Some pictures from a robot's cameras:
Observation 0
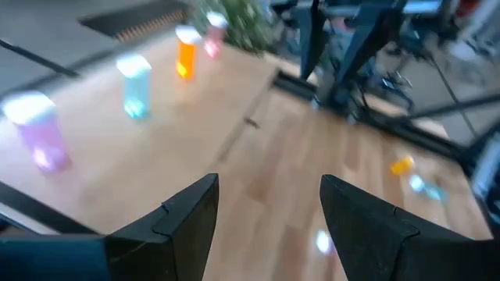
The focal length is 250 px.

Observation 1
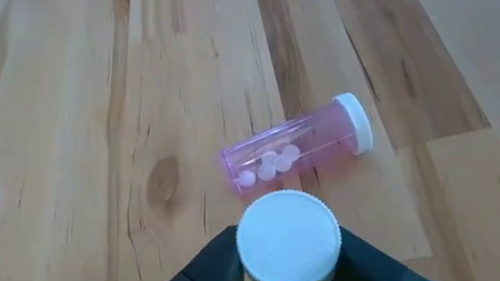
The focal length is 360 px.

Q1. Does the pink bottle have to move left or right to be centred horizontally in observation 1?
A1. left

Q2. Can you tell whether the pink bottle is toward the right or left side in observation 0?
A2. left

